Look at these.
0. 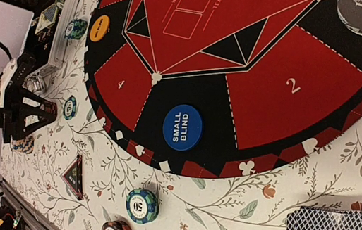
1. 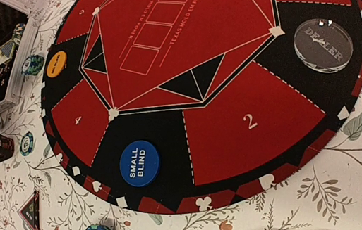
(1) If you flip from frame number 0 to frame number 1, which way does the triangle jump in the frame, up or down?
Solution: down
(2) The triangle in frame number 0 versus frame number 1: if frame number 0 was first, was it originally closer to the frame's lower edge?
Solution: no
